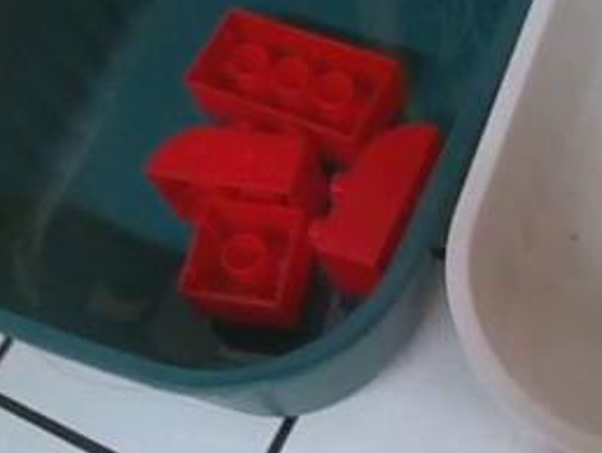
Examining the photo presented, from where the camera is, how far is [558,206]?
27.8 cm

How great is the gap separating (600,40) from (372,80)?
0.07 metres

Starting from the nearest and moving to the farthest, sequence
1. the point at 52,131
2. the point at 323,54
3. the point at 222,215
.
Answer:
1. the point at 222,215
2. the point at 323,54
3. the point at 52,131

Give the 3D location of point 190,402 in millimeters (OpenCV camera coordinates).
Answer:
(-33, 54, 284)

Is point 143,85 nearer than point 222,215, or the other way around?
point 222,215

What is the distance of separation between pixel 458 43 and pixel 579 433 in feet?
0.56

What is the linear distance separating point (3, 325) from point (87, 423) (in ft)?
0.22

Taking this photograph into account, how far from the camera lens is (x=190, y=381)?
0.21 m

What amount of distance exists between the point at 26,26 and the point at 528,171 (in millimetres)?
168

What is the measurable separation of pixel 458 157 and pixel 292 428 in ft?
0.33

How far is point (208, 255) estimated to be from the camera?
280 mm

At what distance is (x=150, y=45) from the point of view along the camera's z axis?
348mm

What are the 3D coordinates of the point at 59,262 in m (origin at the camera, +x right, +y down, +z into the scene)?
(-0.079, 0.012, 0.313)

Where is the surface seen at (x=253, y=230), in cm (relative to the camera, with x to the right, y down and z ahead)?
(-1.4, 0.1, 27.8)

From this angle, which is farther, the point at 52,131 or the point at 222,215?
the point at 52,131

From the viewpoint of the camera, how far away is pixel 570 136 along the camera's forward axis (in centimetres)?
28.4

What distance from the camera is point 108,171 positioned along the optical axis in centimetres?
32.6

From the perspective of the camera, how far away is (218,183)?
277 mm

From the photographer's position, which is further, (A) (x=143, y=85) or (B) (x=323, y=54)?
(A) (x=143, y=85)

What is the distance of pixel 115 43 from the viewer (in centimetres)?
34.3

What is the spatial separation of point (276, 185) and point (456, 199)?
0.07 m

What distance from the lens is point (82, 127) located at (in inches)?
13.12

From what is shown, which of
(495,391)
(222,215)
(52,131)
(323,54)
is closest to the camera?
(495,391)
